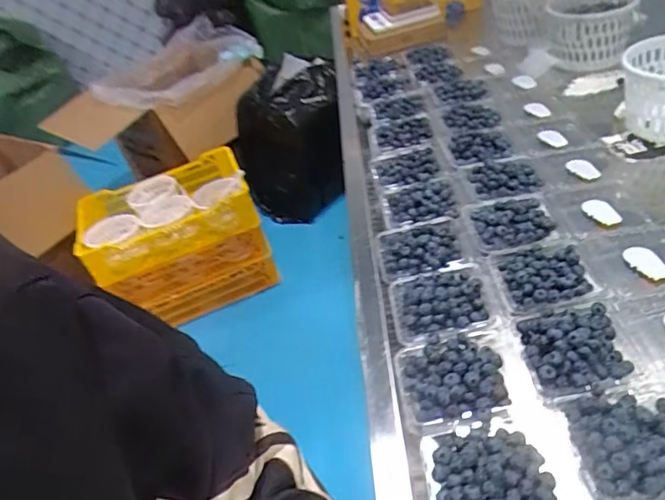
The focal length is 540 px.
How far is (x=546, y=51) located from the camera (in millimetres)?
1233

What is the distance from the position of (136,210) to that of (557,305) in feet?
6.283

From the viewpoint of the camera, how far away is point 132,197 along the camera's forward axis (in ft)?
7.412

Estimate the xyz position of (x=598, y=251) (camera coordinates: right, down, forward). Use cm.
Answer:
(37.2, 0.2, 73.4)

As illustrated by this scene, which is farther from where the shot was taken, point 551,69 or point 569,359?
point 551,69

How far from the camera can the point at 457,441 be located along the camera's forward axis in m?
0.531

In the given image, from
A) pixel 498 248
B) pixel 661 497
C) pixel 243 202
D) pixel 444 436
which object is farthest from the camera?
pixel 243 202

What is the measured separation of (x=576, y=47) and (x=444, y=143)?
42.4 centimetres

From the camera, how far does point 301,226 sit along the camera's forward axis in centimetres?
252.8

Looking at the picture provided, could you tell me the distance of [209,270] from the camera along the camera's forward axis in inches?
85.33

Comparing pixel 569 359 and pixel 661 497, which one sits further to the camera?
pixel 569 359

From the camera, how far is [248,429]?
0.954 ft

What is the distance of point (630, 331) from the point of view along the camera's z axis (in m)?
0.603

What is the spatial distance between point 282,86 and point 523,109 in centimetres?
148.0

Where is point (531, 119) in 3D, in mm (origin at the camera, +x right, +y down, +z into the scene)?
(405, -264, 1078)

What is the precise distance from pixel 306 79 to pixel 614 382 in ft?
6.503

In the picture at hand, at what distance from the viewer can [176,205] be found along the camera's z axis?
7.190 feet

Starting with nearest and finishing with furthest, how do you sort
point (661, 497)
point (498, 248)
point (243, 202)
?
1. point (661, 497)
2. point (498, 248)
3. point (243, 202)

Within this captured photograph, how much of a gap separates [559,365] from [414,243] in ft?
0.952

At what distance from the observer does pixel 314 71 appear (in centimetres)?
224.3

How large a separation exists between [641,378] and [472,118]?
0.641m

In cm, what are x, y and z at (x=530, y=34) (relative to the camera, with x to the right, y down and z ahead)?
(54.3, -59.1, 145.7)

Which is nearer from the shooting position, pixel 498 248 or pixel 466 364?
pixel 466 364
